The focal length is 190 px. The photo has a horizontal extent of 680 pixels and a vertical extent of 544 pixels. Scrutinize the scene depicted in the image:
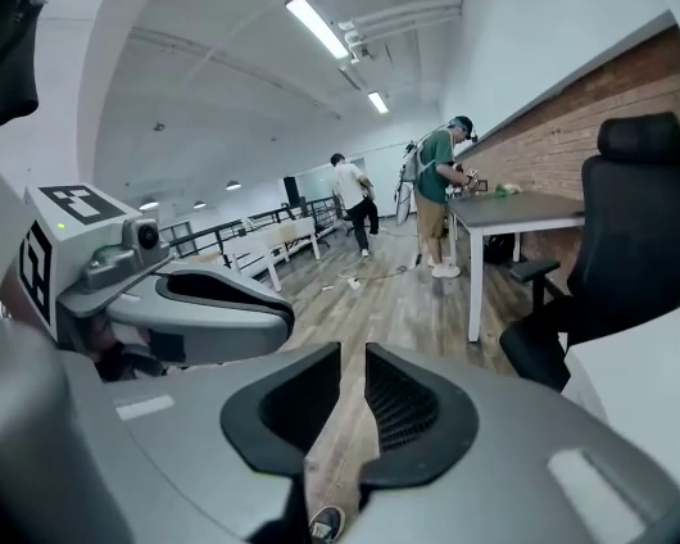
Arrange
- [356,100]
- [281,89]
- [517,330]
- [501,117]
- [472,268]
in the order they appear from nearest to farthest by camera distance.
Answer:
1. [517,330]
2. [472,268]
3. [501,117]
4. [281,89]
5. [356,100]

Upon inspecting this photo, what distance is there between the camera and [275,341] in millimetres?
107

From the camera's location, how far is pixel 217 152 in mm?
3846

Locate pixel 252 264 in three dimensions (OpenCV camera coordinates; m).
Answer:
(-1.517, -0.100, 3.190)

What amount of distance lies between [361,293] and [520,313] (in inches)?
55.20

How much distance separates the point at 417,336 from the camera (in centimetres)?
123.3

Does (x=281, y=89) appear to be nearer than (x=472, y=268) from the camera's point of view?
No

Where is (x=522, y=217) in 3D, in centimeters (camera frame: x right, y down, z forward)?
(85.9, -23.2, 66.2)

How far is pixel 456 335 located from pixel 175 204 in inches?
238.23

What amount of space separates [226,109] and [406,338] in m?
4.580

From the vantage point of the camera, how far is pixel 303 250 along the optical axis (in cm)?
428.4

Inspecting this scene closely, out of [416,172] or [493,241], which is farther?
[493,241]

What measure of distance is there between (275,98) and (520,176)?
4.248m

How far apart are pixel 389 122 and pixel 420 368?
610.1 cm

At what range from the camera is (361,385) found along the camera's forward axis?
1.015m

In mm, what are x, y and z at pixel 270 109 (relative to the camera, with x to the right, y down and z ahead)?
(-1588, -3465, 3212)

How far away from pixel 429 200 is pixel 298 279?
1980 millimetres

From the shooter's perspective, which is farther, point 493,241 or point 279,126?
point 279,126

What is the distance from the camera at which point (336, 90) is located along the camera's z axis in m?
3.110

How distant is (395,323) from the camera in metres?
1.415

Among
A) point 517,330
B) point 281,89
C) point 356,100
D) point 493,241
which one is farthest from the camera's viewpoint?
point 356,100

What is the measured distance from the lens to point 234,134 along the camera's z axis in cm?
364.0

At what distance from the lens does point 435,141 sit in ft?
4.125
